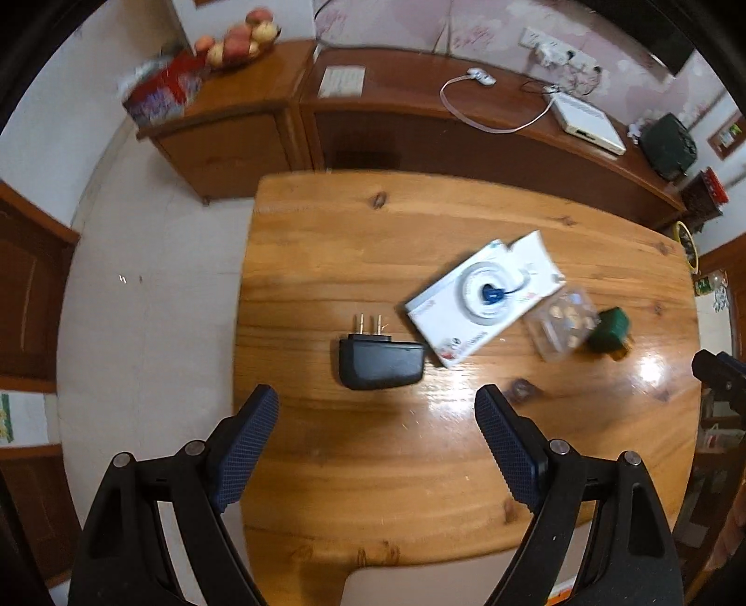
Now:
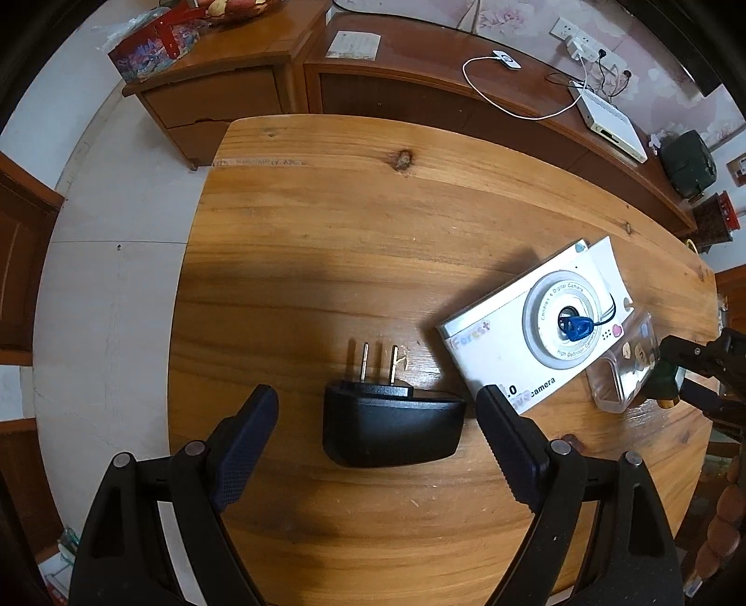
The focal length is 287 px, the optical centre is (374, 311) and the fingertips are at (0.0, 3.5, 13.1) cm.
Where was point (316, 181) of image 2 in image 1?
[324, 219]
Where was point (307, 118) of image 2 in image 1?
[313, 176]
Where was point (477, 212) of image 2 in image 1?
[432, 229]
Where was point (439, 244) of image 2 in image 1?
[407, 253]
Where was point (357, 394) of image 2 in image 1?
[355, 340]
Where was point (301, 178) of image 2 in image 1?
[314, 219]
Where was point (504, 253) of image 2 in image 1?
[452, 254]
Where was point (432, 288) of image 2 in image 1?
[403, 282]
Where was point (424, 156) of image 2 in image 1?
[394, 195]
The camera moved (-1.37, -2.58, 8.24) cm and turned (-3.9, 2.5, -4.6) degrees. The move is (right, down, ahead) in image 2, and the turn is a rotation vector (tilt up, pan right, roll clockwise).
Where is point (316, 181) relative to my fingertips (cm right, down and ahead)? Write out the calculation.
In image 1: (324, 219)
Lens distortion: too large to triangulate
Depth by eye ≈ 13.8 cm
Right of the camera ≈ -3.0 cm
Down from the camera ≈ -6.9 cm
From the fingertips = (right, down, depth) - fingertips = (-3.0, -6.9, 13.8) - (0.0, 3.5, 13.1) = (-3.0, -10.4, 0.7) cm
Is that point where the fingertips would close? no
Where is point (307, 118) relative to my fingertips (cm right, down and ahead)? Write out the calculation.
In image 1: (313, 176)
Lens distortion: too large to triangulate
Depth by eye ≈ 14.3 cm
Right of the camera ≈ -4.1 cm
Down from the camera ≈ -11.8 cm
From the fingertips = (right, down, depth) - fingertips = (-4.1, -11.8, 14.3) - (0.0, 3.5, 13.1) = (-4.1, -15.3, 1.2) cm
Is that point where the fingertips would close? no
